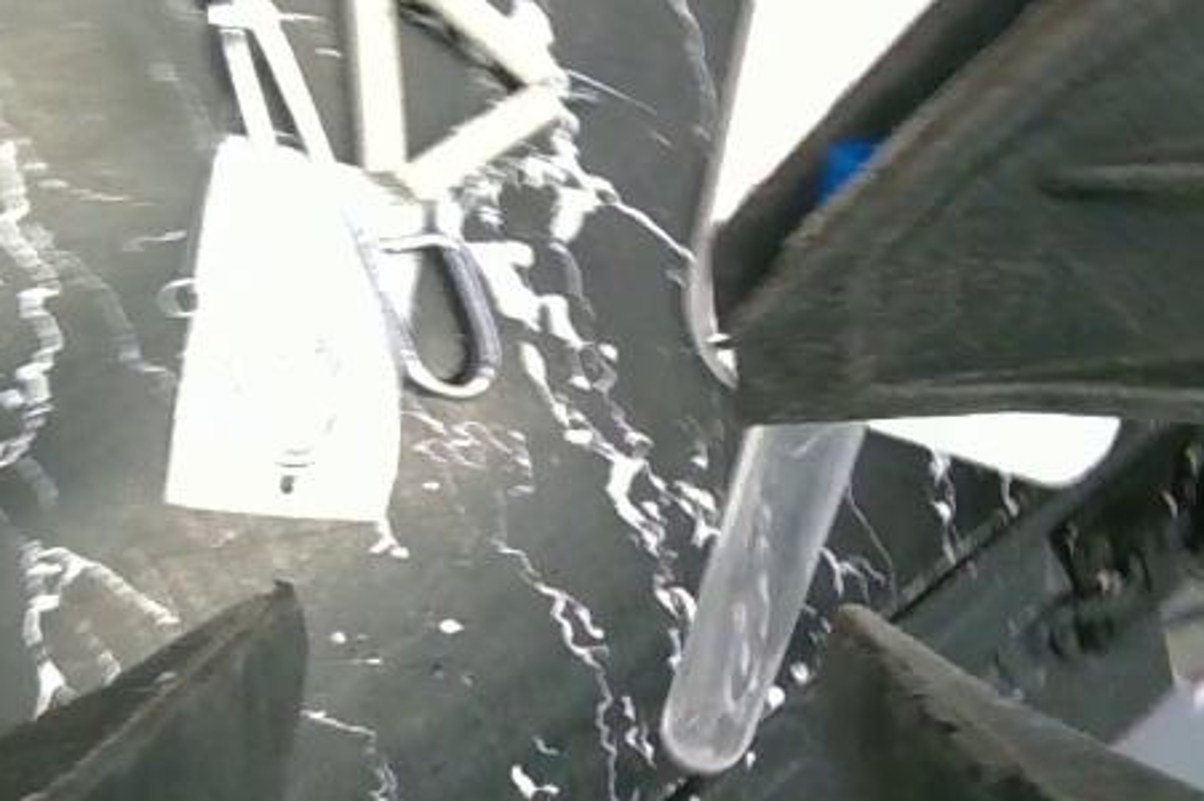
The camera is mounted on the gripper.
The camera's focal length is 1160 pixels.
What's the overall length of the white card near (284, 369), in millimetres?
Approximately 94 mm

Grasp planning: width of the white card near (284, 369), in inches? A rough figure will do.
Approximately 2 in

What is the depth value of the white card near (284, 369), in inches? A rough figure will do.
Approximately 12 in

